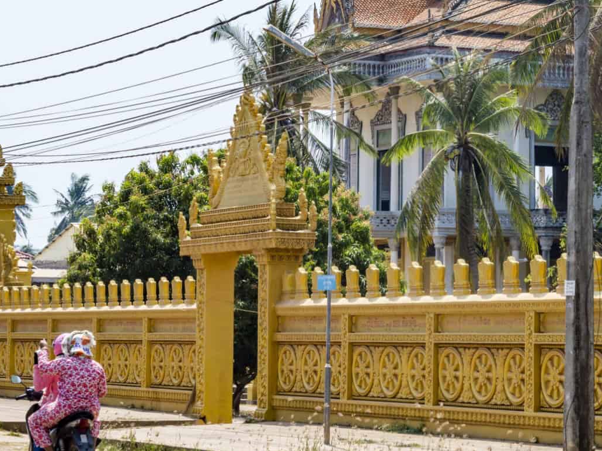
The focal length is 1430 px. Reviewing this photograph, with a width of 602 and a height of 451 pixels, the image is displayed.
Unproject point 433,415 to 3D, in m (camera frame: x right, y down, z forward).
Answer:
(1.79, 2.57, 19.42)

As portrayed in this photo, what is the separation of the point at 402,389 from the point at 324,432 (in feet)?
6.12

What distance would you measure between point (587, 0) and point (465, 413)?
6.46 meters

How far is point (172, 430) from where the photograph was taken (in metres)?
21.1

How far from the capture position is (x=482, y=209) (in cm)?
3457

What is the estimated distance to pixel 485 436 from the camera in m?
18.5

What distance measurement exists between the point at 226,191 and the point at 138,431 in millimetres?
4938

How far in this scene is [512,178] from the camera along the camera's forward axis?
34.4 m

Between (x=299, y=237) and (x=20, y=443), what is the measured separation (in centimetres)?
532

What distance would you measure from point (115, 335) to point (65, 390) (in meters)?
14.0

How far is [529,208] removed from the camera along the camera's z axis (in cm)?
4654

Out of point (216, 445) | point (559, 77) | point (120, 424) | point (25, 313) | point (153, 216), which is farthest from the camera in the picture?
point (559, 77)

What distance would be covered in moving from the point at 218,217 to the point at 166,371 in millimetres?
3385

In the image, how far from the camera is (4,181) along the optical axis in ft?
119

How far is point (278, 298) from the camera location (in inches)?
904

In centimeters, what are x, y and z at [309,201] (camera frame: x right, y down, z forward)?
(20, -59, 3538)

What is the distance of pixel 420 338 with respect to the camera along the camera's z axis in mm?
19861

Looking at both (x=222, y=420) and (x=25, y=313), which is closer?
(x=222, y=420)

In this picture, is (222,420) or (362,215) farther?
(362,215)

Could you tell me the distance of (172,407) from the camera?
996 inches

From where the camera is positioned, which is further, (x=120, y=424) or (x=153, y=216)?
(x=153, y=216)

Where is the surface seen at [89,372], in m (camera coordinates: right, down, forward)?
(-2.01, 1.40, 13.70)

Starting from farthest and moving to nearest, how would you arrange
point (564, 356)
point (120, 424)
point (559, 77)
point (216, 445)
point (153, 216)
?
point (559, 77)
point (153, 216)
point (120, 424)
point (216, 445)
point (564, 356)
